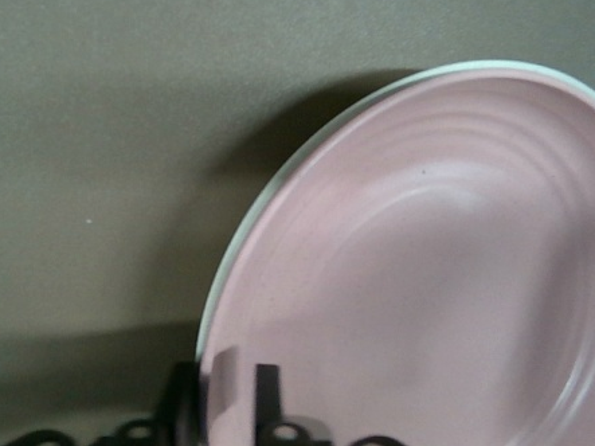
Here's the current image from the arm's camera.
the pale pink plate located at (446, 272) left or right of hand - right
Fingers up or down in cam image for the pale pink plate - up
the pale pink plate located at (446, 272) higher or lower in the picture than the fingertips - higher
